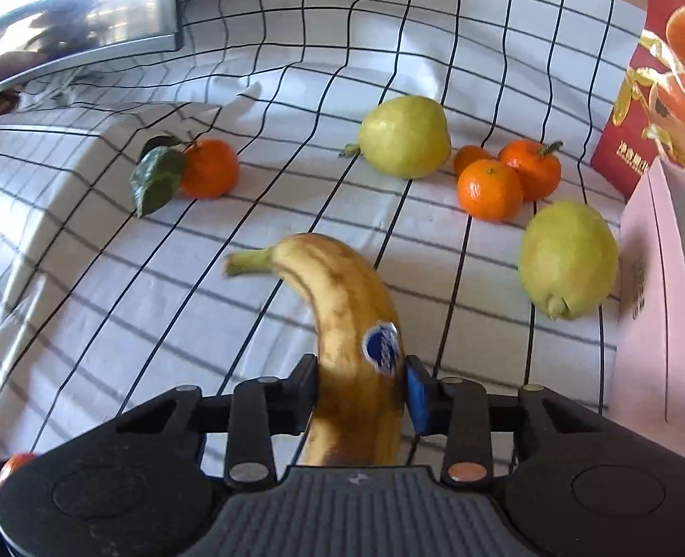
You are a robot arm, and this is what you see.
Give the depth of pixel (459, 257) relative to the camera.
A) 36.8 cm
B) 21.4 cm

B) 21.4 cm

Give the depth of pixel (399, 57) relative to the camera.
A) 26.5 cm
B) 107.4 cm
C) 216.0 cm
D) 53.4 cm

A) 26.5 cm

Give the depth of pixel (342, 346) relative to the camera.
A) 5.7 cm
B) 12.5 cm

B) 12.5 cm

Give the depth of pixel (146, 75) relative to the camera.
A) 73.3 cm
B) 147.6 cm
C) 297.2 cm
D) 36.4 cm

D) 36.4 cm

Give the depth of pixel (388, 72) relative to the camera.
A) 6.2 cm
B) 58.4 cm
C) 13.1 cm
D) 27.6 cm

D) 27.6 cm

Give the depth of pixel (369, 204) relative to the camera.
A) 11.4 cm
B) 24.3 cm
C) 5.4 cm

B) 24.3 cm

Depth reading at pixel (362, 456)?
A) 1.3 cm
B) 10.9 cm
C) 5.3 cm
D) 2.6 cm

B) 10.9 cm

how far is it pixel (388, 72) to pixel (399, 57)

1.6 cm

